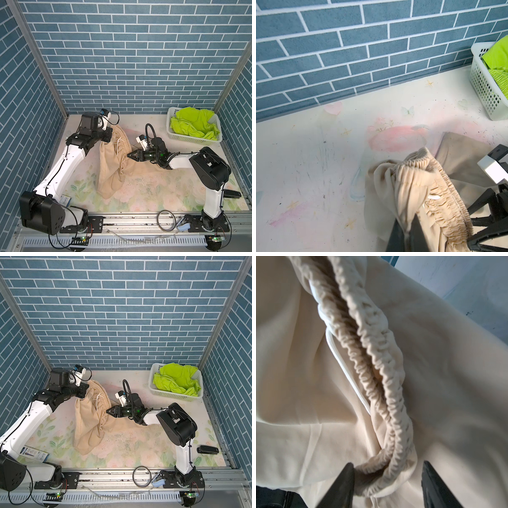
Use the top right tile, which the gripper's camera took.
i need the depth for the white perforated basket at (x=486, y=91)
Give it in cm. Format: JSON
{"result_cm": 39.7}
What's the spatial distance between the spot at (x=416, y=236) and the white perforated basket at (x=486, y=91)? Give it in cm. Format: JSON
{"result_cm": 47.8}
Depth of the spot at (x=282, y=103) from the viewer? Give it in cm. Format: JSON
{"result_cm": 47.8}
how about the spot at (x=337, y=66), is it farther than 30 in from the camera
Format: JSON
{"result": false}
